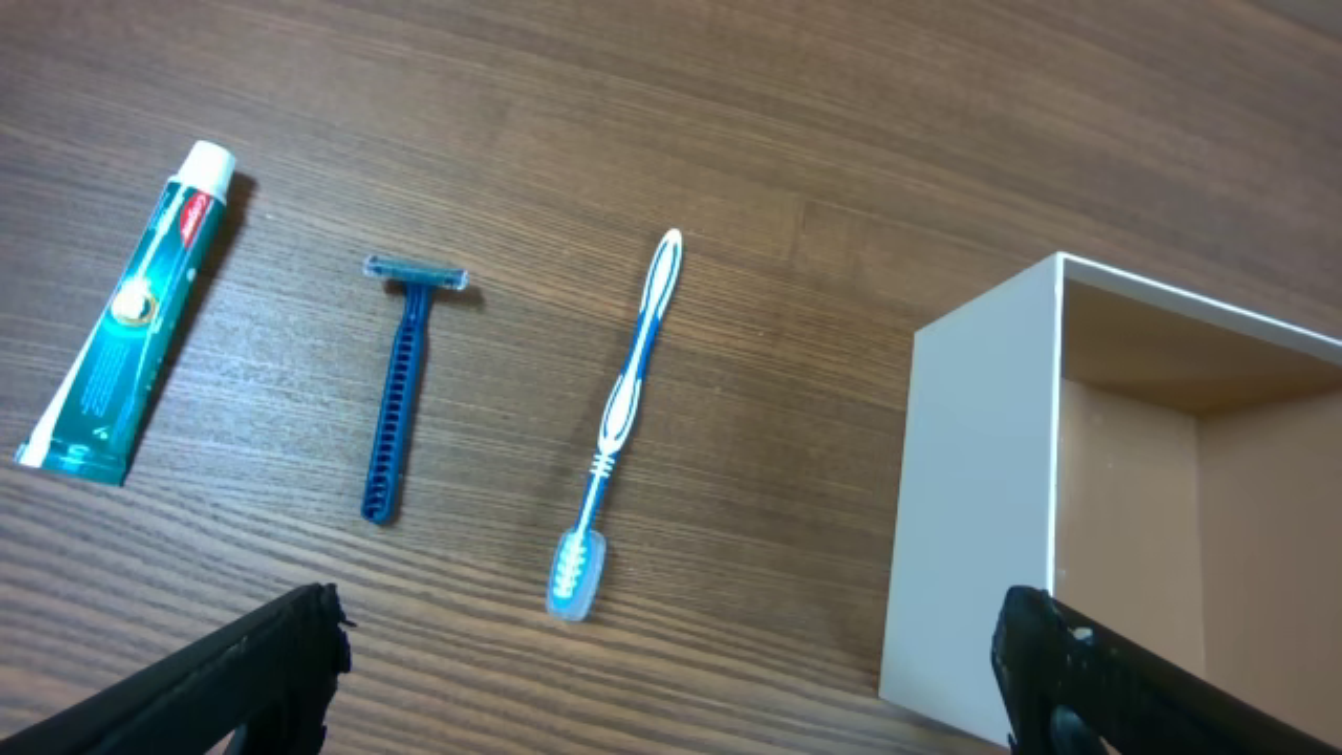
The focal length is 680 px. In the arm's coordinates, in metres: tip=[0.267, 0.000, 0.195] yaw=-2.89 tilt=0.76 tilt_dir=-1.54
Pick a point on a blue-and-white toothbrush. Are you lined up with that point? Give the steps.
Blue-and-white toothbrush: at (579, 556)
Spot straight below the gripper: (569, 588)
Offset right in the image ≈ 0.003 m
Offset up in the image ≈ 0.012 m
Image right, in the arm's axes = (cos(yaw), sin(yaw)) = (cos(-2.89), sin(-2.89)) = (-0.969, -0.249)
Image up, in the arm's axes = (-sin(yaw), cos(yaw)) = (0.249, -0.969)
Move = offset right · image right + offset up · image up = 0.003 · (-0.969, -0.249) + 0.012 · (0.249, -0.969) = (0.000, -0.012) m
Target = tip + move = (0.267, 0.000) + (0.000, -0.012) = (0.267, -0.012) m
Distance to move = √(0.000² + (-0.012)²) = 0.012 m
Lined up (within 0.02 m)? 0.012 < 0.02, so yes
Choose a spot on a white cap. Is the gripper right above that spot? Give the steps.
White cap: at (206, 166)
Spot straight below the gripper: (569, 588)
Offset right in the image ≈ -0.161 m
Offset up in the image ≈ 0.167 m
Image right, in the arm's axes = (cos(yaw), sin(yaw)) = (cos(-2.89), sin(-2.89)) = (-0.969, -0.249)
Image up, in the arm's axes = (-sin(yaw), cos(yaw)) = (0.249, -0.969)
Move = offset right · image right + offset up · image up = -0.161 · (-0.969, -0.249) + 0.167 · (0.249, -0.969) = (0.198, -0.122) m
Target = tip + move = (0.267, 0.000) + (0.198, -0.122) = (0.465, -0.122) m
Distance to move = √(0.198² + (-0.122)²) = 0.233 m
Lined up (within 0.02 m)? 0.233 ≥ 0.02, so no
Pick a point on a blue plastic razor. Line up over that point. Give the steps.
Blue plastic razor: at (426, 279)
Spot straight below the gripper: (569, 588)
Offset right in the image ≈ -0.069 m
Offset up in the image ≈ 0.127 m
Image right, in the arm's axes = (cos(yaw), sin(yaw)) = (cos(-2.89), sin(-2.89)) = (-0.969, -0.249)
Image up, in the arm's axes = (-sin(yaw), cos(yaw)) = (0.249, -0.969)
Move = offset right · image right + offset up · image up = -0.069 · (-0.969, -0.249) + 0.127 · (0.249, -0.969) = (0.098, -0.106) m
Target = tip + move = (0.267, 0.000) + (0.098, -0.106) = (0.365, -0.106) m
Distance to move = √(0.098² + (-0.106)²) = 0.144 m
Lined up to begin with (within 0.02 m)? 0.144 ≥ 0.02, so no
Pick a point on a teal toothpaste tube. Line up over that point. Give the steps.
Teal toothpaste tube: at (80, 441)
Spot straight below the gripper: (569, 588)
Offset right in the image ≈ -0.189 m
Offset up in the image ≈ 0.051 m
Image right, in the arm's axes = (cos(yaw), sin(yaw)) = (cos(-2.89), sin(-2.89)) = (-0.969, -0.249)
Image up, in the arm's axes = (-sin(yaw), cos(yaw)) = (0.249, -0.969)
Move = offset right · image right + offset up · image up = -0.189 · (-0.969, -0.249) + 0.051 · (0.249, -0.969) = (0.196, -0.002) m
Target = tip + move = (0.267, 0.000) + (0.196, -0.002) = (0.463, -0.002) m
Distance to move = √(0.196² + (-0.002)²) = 0.196 m
Lined up to begin with (within 0.02 m)? 0.196 ≥ 0.02, so no
